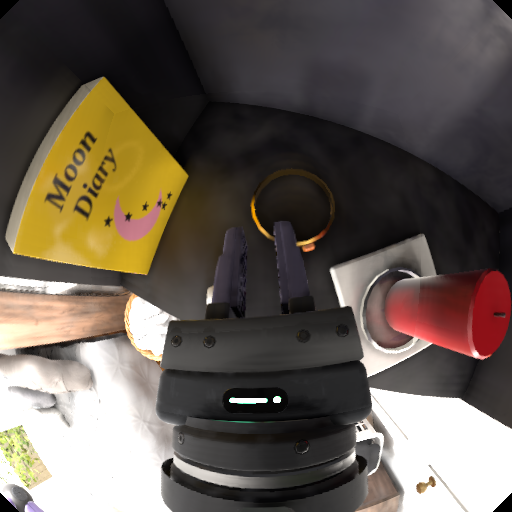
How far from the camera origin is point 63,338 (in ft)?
1.987

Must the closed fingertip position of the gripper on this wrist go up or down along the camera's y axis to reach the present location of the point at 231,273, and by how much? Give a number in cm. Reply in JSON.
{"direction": "down", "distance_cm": 2.2}

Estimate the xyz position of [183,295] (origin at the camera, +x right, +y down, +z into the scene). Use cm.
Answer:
(-6.0, 3.3, 16.5)

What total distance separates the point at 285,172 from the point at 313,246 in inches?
2.62

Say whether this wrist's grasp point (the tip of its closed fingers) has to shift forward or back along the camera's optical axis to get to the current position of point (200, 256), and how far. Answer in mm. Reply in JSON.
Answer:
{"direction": "forward", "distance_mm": 38}

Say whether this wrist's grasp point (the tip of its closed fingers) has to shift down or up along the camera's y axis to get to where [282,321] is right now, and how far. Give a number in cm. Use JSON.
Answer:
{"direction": "down", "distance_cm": 3.5}

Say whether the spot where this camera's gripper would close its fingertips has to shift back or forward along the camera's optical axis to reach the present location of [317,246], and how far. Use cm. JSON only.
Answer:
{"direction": "forward", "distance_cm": 2.7}

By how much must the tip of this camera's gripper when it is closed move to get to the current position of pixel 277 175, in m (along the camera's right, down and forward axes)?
(0.015, -0.054, 0.037)

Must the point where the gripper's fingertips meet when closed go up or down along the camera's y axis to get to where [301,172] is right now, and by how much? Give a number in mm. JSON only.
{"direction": "up", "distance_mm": 56}

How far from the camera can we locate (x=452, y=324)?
60 millimetres

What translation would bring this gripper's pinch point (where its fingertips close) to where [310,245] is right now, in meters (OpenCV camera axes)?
(0.037, 0.006, 0.021)

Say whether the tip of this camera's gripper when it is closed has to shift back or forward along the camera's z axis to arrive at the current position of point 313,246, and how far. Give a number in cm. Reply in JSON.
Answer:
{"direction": "forward", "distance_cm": 2.1}

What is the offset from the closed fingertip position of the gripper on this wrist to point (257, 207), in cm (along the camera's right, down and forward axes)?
(-0.1, -2.6, 3.8)

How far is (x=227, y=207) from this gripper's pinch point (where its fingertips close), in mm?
56

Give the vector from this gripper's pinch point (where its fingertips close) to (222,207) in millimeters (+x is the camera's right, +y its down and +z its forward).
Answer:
(-31, -27, 42)

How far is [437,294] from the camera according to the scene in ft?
0.252

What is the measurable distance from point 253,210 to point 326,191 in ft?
0.202

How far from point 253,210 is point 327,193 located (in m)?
0.062

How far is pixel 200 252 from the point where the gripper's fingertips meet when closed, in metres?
0.063

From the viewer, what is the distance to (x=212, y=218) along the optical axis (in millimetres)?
172
